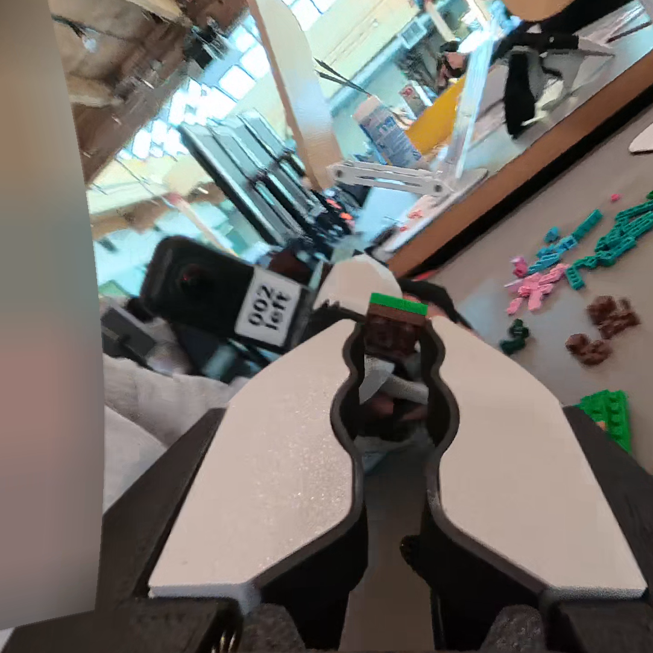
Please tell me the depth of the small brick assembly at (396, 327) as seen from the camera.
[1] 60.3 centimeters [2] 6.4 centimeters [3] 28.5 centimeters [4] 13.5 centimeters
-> [4] 13.5 centimeters
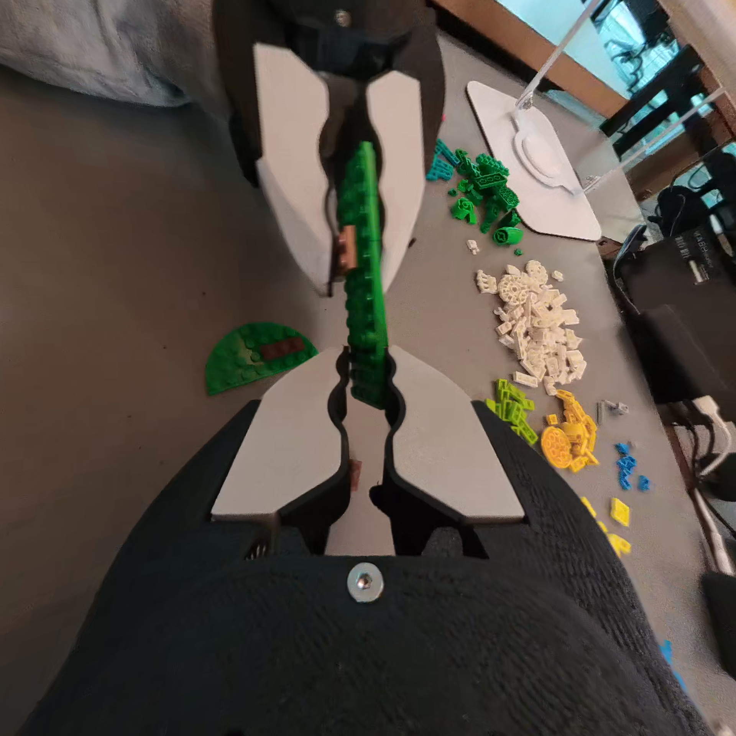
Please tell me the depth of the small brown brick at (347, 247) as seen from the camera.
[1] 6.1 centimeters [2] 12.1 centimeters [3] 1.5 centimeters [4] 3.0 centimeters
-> [2] 12.1 centimeters
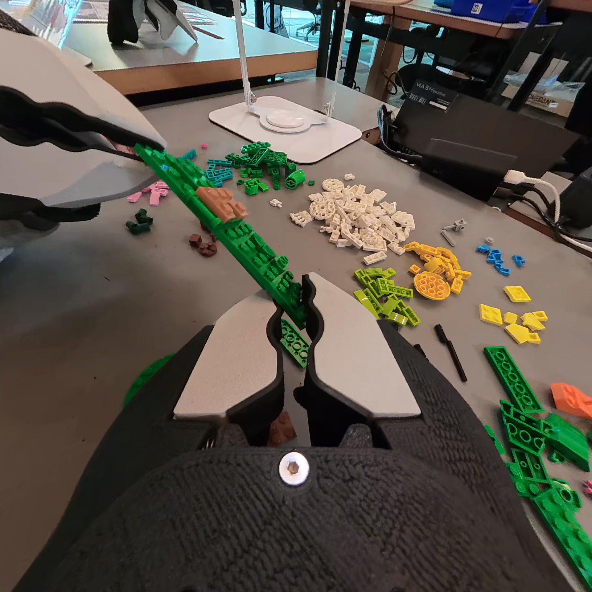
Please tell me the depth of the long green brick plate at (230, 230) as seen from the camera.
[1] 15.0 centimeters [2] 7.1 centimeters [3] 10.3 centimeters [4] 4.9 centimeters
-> [3] 10.3 centimeters
